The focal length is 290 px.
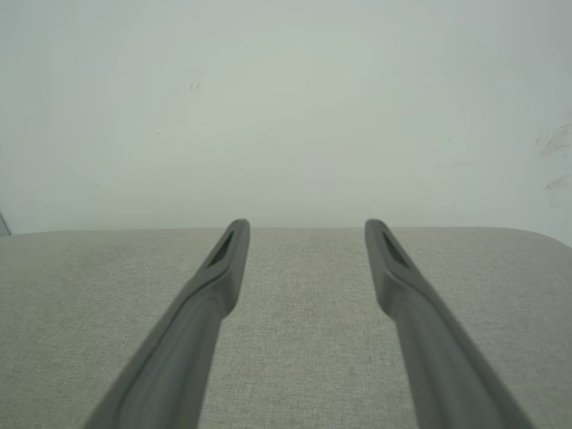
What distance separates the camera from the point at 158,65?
24.24 inches

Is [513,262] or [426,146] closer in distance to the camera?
[513,262]

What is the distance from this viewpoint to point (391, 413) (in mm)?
213

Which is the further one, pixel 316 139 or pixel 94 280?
pixel 316 139

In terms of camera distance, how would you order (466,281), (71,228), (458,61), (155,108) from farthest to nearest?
(71,228) > (155,108) > (458,61) > (466,281)

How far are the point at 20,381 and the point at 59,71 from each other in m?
0.665

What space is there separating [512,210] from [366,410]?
1.986 feet

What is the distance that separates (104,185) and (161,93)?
28.8cm

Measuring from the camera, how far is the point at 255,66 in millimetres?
585

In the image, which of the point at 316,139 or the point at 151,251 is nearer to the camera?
the point at 151,251

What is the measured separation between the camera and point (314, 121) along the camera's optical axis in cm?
60.4

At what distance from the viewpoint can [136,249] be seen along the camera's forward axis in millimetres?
479

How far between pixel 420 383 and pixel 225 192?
26.24 inches

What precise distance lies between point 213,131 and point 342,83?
0.293 m

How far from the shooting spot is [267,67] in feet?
1.909

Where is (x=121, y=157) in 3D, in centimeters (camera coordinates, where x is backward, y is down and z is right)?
(-71.1, -13.6, -39.2)

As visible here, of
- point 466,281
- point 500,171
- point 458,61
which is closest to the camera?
point 466,281

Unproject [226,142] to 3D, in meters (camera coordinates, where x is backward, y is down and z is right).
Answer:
(-0.654, -0.159, -0.132)

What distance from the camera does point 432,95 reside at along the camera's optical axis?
54.8cm

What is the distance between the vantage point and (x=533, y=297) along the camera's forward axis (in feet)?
0.997

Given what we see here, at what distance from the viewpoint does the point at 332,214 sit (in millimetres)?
676

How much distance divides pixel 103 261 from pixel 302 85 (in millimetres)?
470

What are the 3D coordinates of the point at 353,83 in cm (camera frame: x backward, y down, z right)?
(-56.5, -25.9, 13.3)
